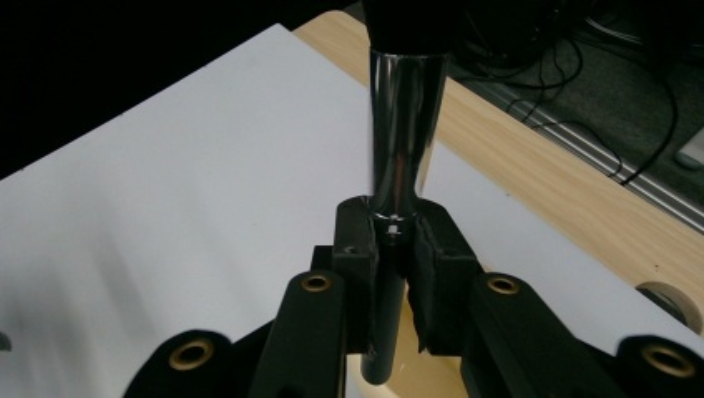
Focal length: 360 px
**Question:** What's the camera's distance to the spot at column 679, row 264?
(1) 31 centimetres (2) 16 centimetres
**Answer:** (1)

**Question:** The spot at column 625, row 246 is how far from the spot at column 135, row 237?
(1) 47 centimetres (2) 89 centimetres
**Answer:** (1)

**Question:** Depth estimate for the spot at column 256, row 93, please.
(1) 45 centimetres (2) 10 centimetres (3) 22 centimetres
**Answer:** (1)

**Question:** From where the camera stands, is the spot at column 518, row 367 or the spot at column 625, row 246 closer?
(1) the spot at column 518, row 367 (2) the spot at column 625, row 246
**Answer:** (1)

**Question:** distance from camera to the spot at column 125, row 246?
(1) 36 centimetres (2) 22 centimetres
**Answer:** (1)

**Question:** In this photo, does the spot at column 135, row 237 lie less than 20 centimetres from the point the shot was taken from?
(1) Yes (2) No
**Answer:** (2)

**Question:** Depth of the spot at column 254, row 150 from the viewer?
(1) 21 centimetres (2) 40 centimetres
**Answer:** (2)

